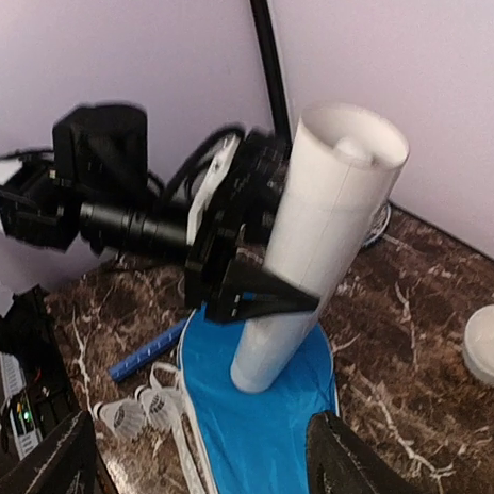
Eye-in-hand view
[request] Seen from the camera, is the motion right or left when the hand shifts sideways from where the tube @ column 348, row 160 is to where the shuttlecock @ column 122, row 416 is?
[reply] Left
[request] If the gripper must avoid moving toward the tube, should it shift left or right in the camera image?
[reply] Left
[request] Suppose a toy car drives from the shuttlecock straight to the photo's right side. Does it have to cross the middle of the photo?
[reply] Yes
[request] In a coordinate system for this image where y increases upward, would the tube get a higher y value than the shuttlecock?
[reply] Yes
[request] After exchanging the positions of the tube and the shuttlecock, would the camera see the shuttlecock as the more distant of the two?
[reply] No
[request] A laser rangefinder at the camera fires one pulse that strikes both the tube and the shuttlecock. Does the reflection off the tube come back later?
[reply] No
